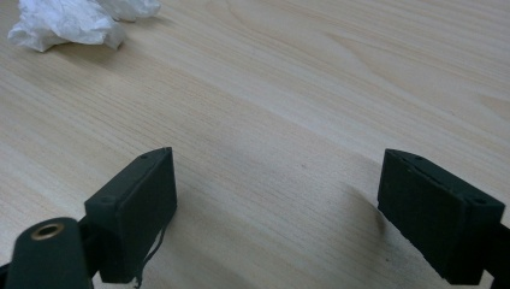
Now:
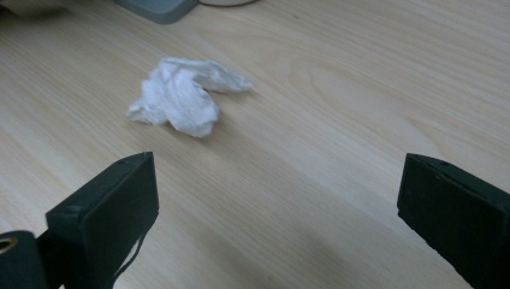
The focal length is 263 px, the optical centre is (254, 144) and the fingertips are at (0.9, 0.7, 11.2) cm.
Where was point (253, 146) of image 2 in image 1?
[163, 66]
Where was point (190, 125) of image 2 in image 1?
[74, 30]
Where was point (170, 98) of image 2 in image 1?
[51, 4]
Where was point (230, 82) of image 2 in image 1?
[133, 2]
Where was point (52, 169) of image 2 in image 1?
out of view
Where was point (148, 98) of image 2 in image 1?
[25, 6]
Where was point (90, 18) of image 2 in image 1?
out of view
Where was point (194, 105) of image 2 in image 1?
[82, 14]
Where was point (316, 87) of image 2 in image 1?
[234, 12]
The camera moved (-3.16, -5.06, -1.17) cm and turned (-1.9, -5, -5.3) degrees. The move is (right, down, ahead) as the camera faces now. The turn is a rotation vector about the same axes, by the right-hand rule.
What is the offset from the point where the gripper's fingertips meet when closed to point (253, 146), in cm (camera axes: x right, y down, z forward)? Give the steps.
Same point in image 1: (163, 66)
Lens distortion: small
With the camera's turn undone = (163, 66) rotated by (1.9, 5, 5.3) degrees = (195, 52)
Parallax in y = 52 - 146 = -94 px
Pixels from centre = 52 - 144 = -92 px
Depth = (focal length * move down - pixels from centre * move ahead) / parallax = (263 * (-5.06) - (-92) * (-1.17)) / (-94) = (-1330.78 - 107.64) / (-94) = -1438.42 / (-94) = 15.3 cm
Right of the camera = (x - centre x) * depth / focal length = (253 - 254) * 15.3 / 263 = -0.1 cm
Down from the camera = (y - centre y) * depth / focal length = (146 - 144) * 15.3 / 263 = 0.1 cm
From the fingertips = (right, down, depth) - fingertips = (-0.1, 0.1, 15.3) - (0.9, 0.7, 11.2) = (-1.0, -0.6, 4.1) cm
If I closed now, would that point be between the fingertips? no
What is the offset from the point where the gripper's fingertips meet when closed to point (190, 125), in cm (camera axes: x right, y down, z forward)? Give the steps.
Same point in image 1: (74, 30)
Lens distortion: small
With the camera's turn undone = (74, 30) rotated by (1.9, 5, 5.3) degrees = (114, 11)
Parallax in y = 11 - 125 = -114 px
Pixels from centre = 11 - 144 = -133 px
Depth = (focal length * move down - pixels from centre * move ahead) / parallax = (263 * (-5.06) - (-133) * (-1.17)) / (-114) = (-1330.78 - 155.61) / (-114) = -1486.39 / (-114) = 13.0 cm
Right of the camera = (x - centre x) * depth / focal length = (190 - 254) * 13.0 / 263 = -3.2 cm
Down from the camera = (y - centre y) * depth / focal length = (125 - 144) * 13.0 / 263 = -0.9 cm
From the fingertips = (right, down, depth) - fingertips = (-3.2, -0.9, 13.0) - (0.9, 0.7, 11.2) = (-4.1, -1.6, 1.8) cm
If I closed now, would that point be between the fingertips? no
